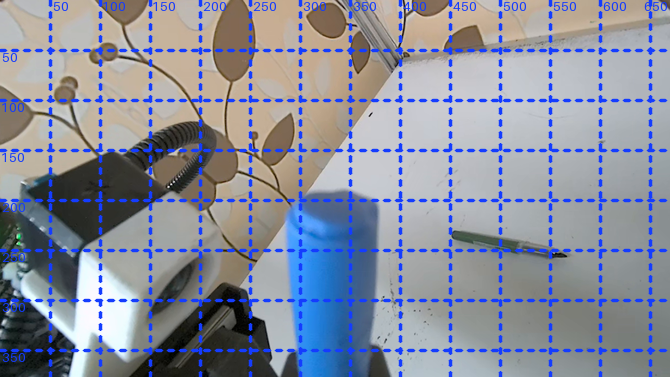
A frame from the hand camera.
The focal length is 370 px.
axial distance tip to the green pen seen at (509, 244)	24.6 centimetres
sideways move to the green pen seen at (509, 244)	Right 19.1 centimetres
